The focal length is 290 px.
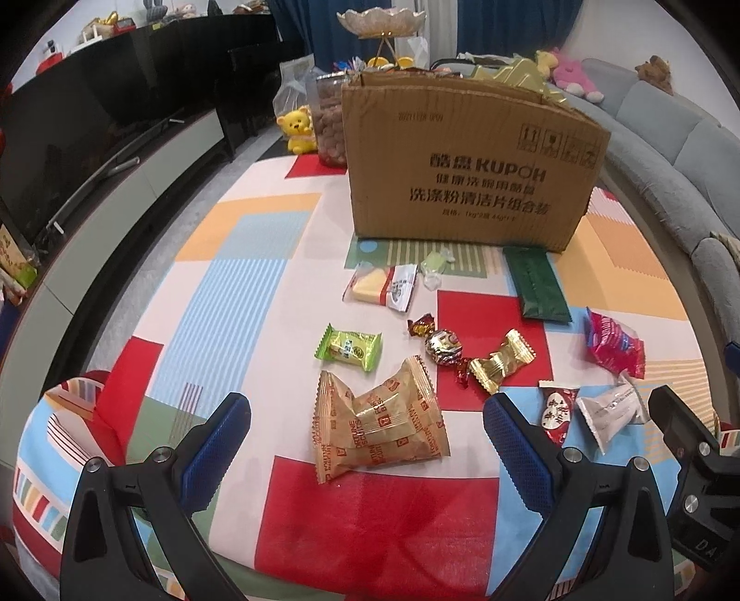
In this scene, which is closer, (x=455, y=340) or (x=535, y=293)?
(x=455, y=340)

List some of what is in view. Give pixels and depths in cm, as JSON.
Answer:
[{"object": "pale green candy", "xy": [435, 264], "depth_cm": 24.6}, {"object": "tan biscuit pack", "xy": [377, 423], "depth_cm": 14.6}, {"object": "counter", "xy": [231, 286], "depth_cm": 26.3}, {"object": "round twist-wrapped sweet", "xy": [442, 345], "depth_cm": 19.2}, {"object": "gold foil candy", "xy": [502, 360], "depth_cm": 18.3}, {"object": "green square packet", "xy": [348, 346], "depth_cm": 20.0}]

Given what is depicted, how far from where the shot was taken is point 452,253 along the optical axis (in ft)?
0.867

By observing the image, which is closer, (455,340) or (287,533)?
(287,533)

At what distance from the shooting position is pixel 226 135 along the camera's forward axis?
1.321m

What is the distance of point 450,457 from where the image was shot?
0.533ft

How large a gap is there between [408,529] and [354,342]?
0.135 metres

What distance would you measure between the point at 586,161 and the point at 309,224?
0.292 m

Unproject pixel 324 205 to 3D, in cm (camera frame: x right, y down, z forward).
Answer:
(-5.2, -13.4, 32.9)

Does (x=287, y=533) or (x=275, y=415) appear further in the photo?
(x=275, y=415)

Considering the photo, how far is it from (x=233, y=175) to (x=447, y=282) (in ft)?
5.073

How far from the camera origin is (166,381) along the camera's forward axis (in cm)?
20.6

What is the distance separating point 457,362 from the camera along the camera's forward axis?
0.193 metres

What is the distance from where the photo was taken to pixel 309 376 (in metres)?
0.204

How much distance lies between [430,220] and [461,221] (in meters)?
0.030

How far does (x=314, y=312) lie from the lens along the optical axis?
0.237 m

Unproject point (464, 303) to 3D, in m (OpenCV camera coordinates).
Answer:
(0.083, -0.009, 0.231)

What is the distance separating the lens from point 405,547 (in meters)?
0.130
